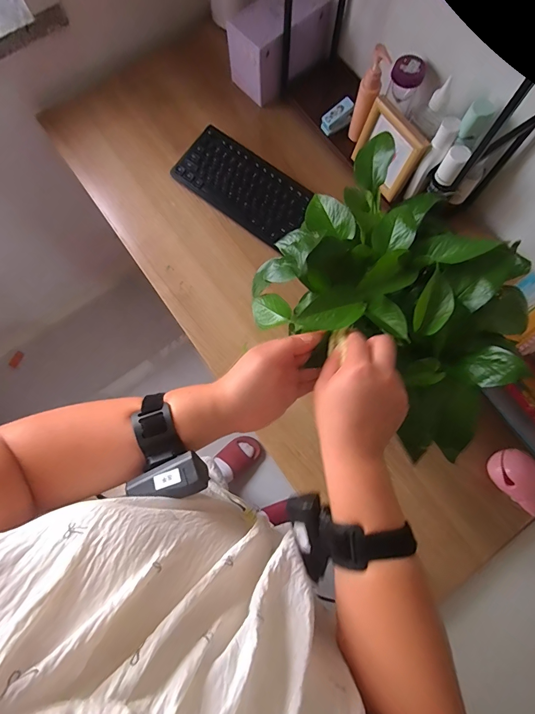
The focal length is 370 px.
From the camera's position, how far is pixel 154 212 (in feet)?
2.402

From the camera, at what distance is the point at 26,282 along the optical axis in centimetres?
114.5

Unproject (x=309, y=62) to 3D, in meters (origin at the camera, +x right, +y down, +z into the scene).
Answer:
(0.086, -0.594, 0.748)

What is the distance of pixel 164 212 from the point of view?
735 millimetres

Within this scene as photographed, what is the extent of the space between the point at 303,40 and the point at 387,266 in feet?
1.938

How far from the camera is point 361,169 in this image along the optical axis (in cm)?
45.7

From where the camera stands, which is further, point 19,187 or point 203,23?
point 19,187

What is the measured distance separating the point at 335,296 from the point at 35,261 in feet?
3.526

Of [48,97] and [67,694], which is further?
[48,97]

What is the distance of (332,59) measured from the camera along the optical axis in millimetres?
759

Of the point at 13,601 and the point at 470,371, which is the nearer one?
the point at 13,601

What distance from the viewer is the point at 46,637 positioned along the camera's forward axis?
0.547 ft

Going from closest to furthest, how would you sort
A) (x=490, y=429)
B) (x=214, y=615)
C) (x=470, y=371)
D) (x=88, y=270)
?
(x=214, y=615), (x=470, y=371), (x=490, y=429), (x=88, y=270)

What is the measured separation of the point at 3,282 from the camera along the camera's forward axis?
1095 millimetres

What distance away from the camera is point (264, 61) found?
69.3 cm

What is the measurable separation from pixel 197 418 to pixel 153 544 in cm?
12.9

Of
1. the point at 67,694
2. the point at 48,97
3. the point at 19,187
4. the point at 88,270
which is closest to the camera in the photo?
the point at 67,694

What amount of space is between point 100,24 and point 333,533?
98.2 centimetres

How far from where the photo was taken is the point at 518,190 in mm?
620

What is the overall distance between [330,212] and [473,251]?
17.0 centimetres

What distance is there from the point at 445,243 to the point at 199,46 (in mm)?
753

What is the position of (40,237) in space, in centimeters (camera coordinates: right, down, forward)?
(-65.4, -34.3, 106.6)

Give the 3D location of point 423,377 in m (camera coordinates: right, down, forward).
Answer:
(0.160, 0.021, 0.381)
